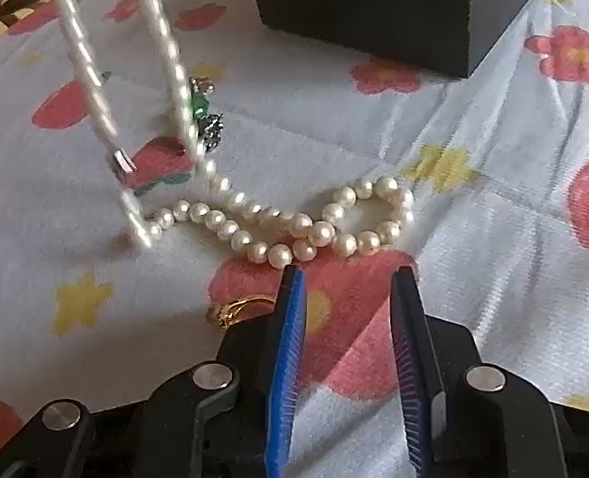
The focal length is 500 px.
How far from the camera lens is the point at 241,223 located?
173 mm

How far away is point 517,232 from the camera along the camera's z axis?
15.0cm

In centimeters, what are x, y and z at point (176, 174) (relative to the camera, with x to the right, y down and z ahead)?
(-4.8, -2.5, 19.9)

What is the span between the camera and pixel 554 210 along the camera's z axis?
0.497 ft

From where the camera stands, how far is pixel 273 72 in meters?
0.232

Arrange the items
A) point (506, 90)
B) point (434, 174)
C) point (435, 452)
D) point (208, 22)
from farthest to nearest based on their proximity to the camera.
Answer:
point (208, 22) > point (506, 90) > point (434, 174) > point (435, 452)

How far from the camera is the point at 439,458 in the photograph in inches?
2.70

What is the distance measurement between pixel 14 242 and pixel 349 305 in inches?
5.70

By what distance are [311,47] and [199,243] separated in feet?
0.415

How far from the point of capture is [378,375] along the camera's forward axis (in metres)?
0.132

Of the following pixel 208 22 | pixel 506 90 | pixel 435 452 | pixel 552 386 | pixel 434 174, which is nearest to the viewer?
pixel 435 452

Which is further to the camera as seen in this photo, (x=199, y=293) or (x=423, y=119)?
(x=423, y=119)

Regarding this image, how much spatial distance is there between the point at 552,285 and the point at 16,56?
37.5 cm

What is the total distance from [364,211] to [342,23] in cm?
10.9

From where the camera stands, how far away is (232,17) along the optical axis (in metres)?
0.280

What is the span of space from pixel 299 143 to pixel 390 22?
7.1 centimetres

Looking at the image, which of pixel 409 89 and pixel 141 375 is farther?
pixel 409 89

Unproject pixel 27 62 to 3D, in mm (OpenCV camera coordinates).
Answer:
(-196, -117, 305)

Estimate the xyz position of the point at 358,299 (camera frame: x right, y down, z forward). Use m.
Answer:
(0.019, 0.018, 0.148)

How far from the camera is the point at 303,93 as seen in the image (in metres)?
0.217

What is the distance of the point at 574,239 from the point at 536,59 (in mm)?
107

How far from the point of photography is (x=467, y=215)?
159 millimetres

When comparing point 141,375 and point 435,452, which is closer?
point 435,452
